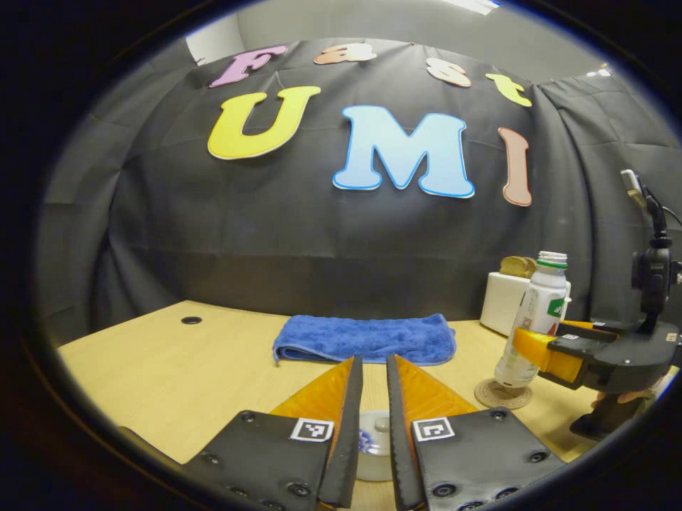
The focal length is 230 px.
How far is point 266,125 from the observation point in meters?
0.581

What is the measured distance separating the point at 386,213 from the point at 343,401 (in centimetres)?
56.4

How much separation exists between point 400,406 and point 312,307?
57.9cm

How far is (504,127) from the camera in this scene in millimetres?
556

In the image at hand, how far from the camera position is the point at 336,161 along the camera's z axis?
0.602 m

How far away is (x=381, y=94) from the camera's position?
585mm

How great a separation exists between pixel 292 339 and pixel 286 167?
50.4 centimetres

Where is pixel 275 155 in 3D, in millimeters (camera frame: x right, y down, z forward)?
(-202, -327, 595)

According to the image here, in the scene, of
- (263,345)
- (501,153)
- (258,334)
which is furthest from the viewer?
(501,153)

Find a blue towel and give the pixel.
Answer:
(364, 338)

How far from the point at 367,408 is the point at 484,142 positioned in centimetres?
86.5

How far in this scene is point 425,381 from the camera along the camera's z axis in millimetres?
97

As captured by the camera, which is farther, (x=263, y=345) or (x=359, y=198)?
(x=359, y=198)

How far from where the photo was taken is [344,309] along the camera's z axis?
63.4 cm

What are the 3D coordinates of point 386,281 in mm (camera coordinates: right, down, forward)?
(124, 81, 617)

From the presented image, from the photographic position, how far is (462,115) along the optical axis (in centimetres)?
56.4

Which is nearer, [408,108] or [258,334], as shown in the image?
[258,334]

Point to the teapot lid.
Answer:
(374, 434)

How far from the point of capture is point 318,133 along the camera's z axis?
0.598 m
